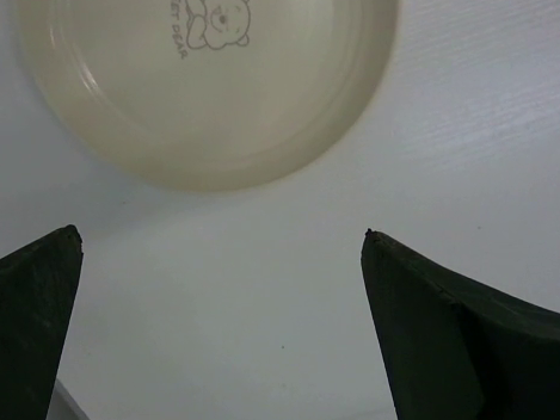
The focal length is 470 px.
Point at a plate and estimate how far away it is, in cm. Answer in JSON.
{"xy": [208, 36], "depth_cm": 26.2}
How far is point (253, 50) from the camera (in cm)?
26.6
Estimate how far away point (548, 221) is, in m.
0.321
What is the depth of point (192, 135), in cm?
28.6
